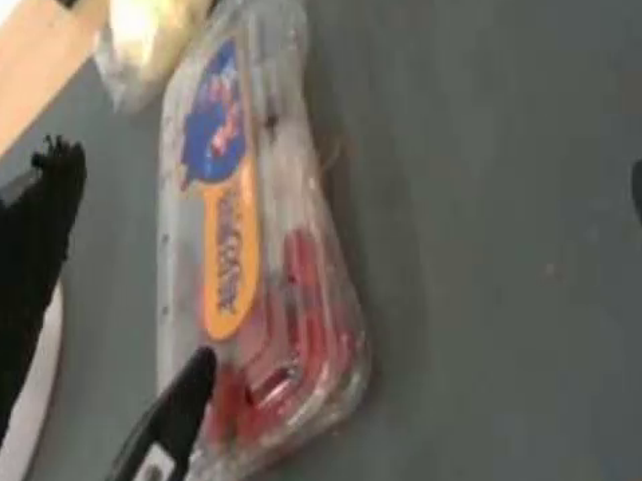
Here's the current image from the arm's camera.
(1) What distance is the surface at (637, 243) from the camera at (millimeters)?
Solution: around 219 mm
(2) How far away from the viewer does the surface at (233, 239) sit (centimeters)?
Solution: around 29.4 cm
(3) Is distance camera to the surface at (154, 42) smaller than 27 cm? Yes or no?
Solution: no
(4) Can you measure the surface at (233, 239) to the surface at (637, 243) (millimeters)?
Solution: around 162 mm
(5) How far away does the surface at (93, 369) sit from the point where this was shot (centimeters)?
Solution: around 41.1 cm
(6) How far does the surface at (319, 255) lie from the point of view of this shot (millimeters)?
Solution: around 279 mm
